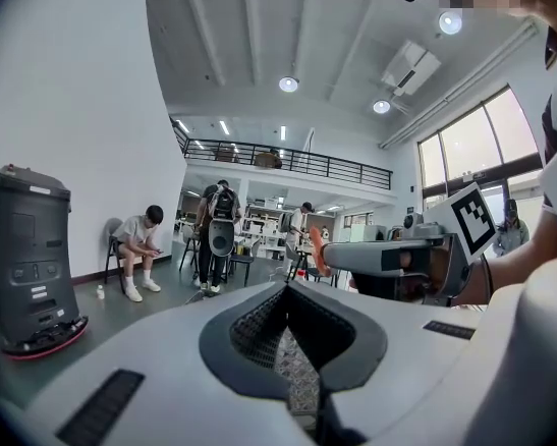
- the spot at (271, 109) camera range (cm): 462
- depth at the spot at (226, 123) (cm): 594
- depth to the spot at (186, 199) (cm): 766
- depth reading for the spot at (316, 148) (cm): 514
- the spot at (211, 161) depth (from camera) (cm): 435
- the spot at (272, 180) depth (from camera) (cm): 449
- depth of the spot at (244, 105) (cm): 458
